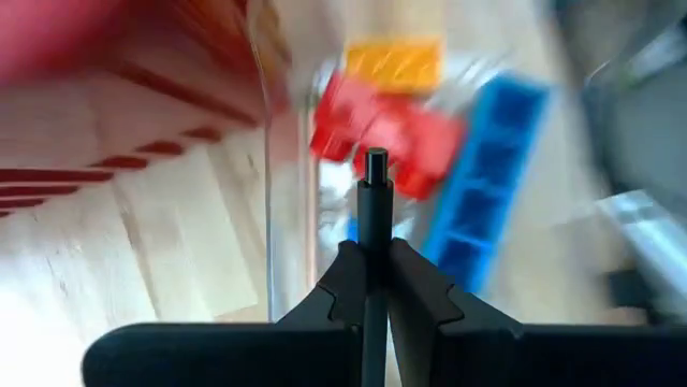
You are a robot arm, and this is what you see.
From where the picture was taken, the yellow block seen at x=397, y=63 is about 9.9in away.
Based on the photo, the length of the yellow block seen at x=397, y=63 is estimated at 2.7in.
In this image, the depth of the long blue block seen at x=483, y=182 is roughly 7.9in.
